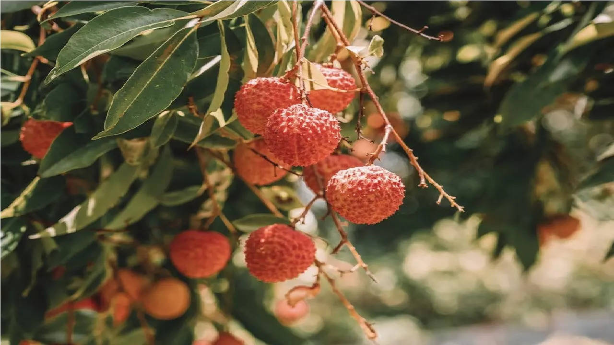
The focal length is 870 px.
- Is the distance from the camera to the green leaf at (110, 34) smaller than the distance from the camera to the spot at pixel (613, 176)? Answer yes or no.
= Yes
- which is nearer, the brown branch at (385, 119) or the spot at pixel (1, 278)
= brown branch at (385, 119)
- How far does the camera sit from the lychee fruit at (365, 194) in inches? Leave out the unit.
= 14.7
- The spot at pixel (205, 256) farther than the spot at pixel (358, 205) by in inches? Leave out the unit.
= 4.6
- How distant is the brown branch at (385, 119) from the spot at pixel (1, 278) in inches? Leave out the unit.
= 10.3
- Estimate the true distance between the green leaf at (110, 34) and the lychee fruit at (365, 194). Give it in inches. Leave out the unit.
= 5.0
